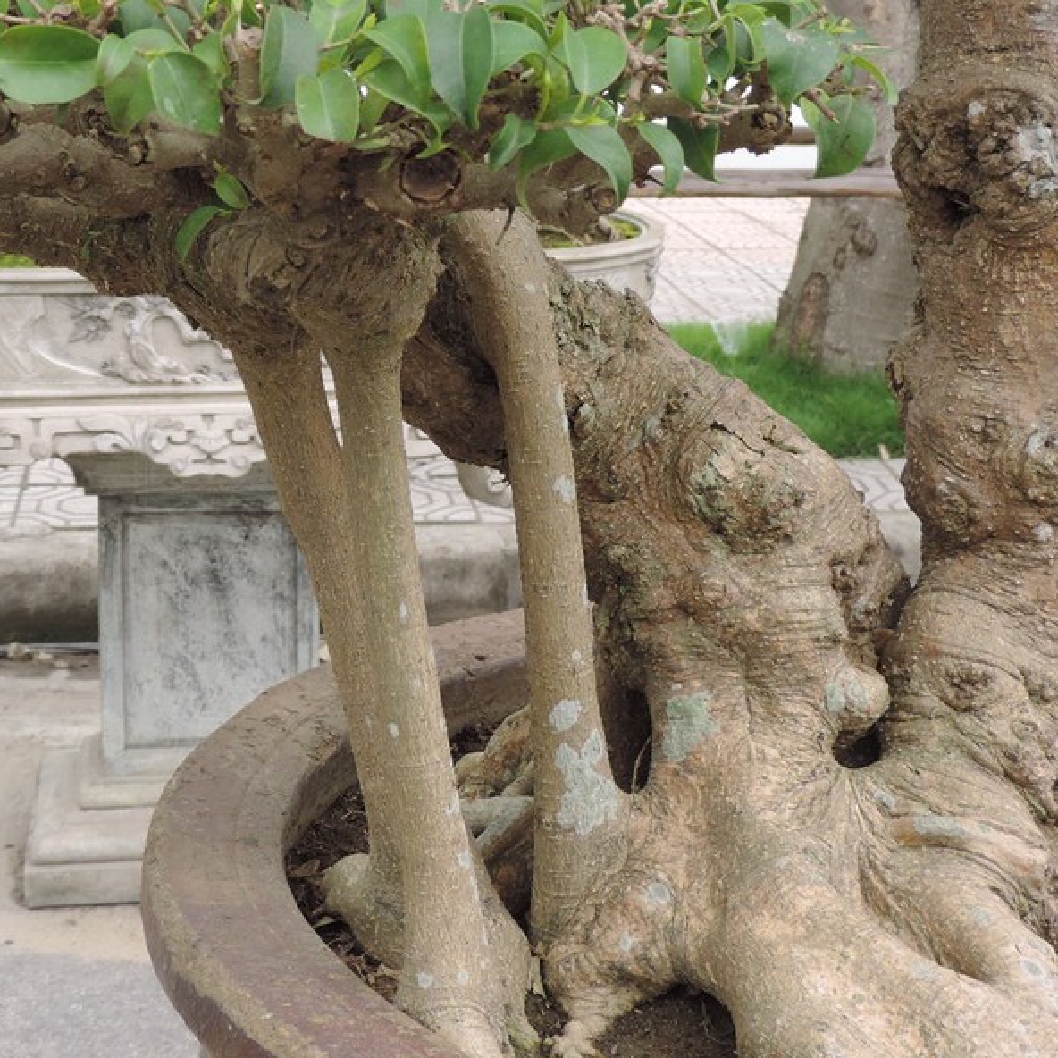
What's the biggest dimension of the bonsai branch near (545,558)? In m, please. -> I make the bonsai branch near (545,558) about 0.38 meters.
